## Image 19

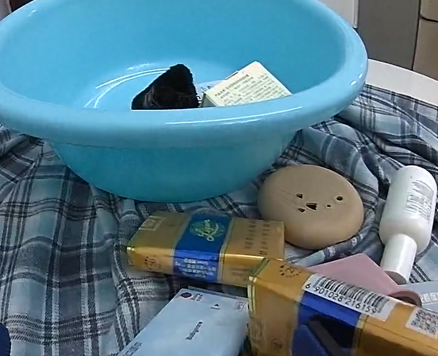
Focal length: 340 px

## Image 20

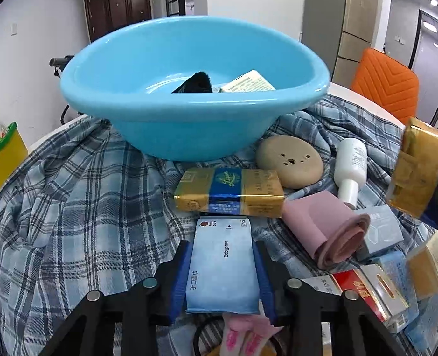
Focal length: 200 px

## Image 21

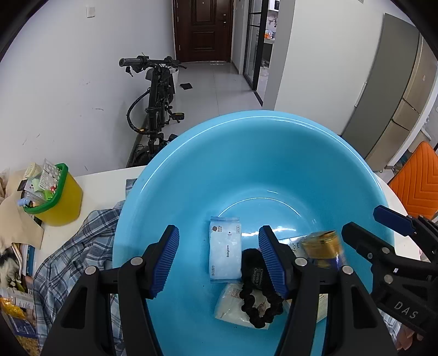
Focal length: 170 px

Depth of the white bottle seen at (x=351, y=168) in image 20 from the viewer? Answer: About 16.9 centimeters
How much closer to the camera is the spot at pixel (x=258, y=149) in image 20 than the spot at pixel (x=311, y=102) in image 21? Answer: 103.3 centimeters
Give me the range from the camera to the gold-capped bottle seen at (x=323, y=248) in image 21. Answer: About 15.8 centimeters
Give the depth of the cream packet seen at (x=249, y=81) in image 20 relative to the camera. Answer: About 20.0 centimeters
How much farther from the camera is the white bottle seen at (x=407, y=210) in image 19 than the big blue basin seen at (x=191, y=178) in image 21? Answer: 3.6 centimeters
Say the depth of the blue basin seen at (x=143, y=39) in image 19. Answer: About 36.6 centimeters
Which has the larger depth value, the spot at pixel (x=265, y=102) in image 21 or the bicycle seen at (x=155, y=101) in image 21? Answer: The spot at pixel (x=265, y=102) in image 21
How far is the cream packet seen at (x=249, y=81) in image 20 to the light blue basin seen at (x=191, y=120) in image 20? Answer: About 13.1 centimeters
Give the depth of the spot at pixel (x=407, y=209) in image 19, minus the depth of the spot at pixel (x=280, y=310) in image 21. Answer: 5.7 centimeters
